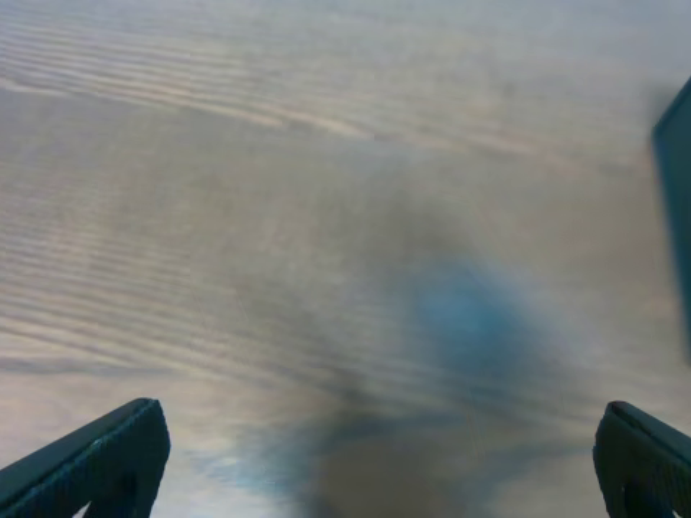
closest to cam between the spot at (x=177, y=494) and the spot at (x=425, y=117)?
The spot at (x=177, y=494).
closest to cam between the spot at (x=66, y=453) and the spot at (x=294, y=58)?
The spot at (x=66, y=453).
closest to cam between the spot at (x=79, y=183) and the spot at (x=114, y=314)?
The spot at (x=114, y=314).
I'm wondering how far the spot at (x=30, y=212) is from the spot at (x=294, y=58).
212 mm.
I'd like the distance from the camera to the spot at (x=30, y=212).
294 mm.
